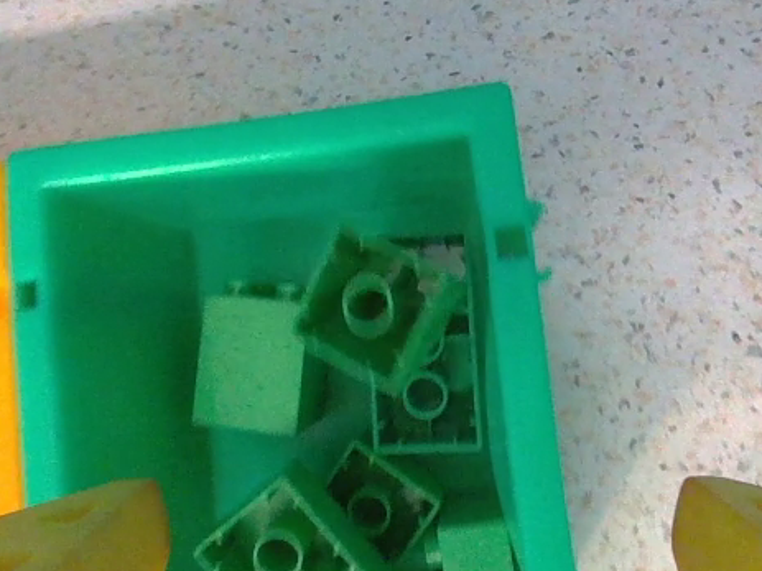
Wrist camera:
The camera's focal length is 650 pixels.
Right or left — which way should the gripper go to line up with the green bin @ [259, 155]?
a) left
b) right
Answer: a
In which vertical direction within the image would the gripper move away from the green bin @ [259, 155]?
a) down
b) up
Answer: a
